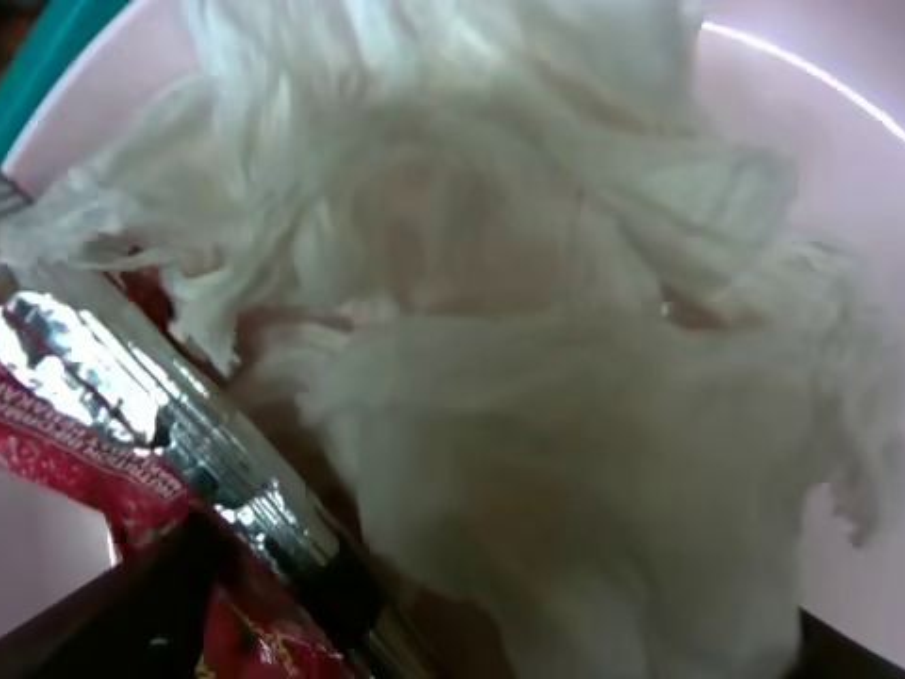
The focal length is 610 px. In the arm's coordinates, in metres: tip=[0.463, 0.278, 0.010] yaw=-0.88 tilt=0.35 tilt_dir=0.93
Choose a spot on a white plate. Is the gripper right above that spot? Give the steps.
White plate: pixel (879, 85)
Where the gripper would land: (423, 561)
Offset right in the picture ≈ 0.061 m
Offset up in the picture ≈ 0.069 m
Picture right, in the arm's axes = (cos(yaw), sin(yaw)) = (cos(-0.88), sin(-0.88)) = (0.637, -0.771)
Picture up, in the arm's axes = (-sin(yaw), cos(yaw)) = (0.771, 0.637)
Move = offset right × picture right + offset up × picture up = 0.061 × (0.637, -0.771) + 0.069 × (0.771, 0.637) = (0.092, -0.003) m
New position = tip + move = (0.463, 0.278) + (0.092, -0.003) = (0.555, 0.275) m
Distance to move = √(0.092² + (-0.003)²) = 0.092 m
Lined up (within 0.02 m)? 0.092 ≥ 0.02, so no
